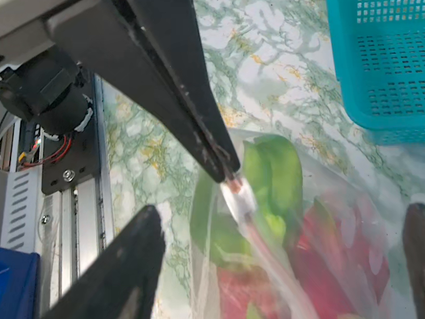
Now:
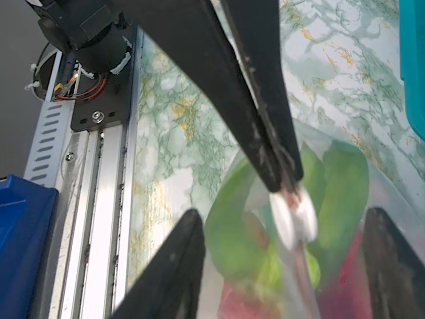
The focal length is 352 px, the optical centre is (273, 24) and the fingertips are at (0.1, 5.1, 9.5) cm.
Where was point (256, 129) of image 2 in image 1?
[197, 136]
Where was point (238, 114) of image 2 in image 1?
[182, 127]
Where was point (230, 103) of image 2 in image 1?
[174, 121]
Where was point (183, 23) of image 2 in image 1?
[133, 70]
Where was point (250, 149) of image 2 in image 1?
[196, 152]
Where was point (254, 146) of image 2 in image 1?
[198, 149]
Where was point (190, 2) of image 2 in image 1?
[136, 54]
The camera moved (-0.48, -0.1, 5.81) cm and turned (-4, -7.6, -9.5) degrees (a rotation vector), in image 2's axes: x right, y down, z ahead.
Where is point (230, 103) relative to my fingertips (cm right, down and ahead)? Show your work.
Same point in image 1: (174, 121)
Lens distortion: small, but non-square pixels can throw off triangulation
Depth by eye ≈ 9.2 cm
Right of the camera ≈ -1.1 cm
Down from the camera ≈ 1.9 cm
From the fingertips = (right, down, depth) - fingertips = (-1.1, 1.9, 9.2) - (0.1, 5.1, 9.5) = (-1.2, -3.2, -0.3) cm
Between the fingers? no
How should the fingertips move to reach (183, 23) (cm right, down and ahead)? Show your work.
Same point in image 1: (133, 70)
Lens distortion: small
Without the rotation = (133, 70) rotated by (4, 7.6, 9.5) degrees = (182, 25)
Disparity in y = 25 - 23 = 2 px, too small to triangulate
Depth by eye ≈ 8.4 cm
Right of the camera = (x - centre x) * depth / focal length = (183 - 273) * 8.4 / 352 = -2.1 cm
Down from the camera = (y - centre y) * depth / focal length = (23 - 24) * 8.4 / 352 = 0.0 cm
From the fingertips = (right, down, depth) - fingertips = (-2.1, 0.0, 8.4) - (0.1, 5.1, 9.5) = (-2.2, -5.1, -1.1) cm
Between the fingers? no
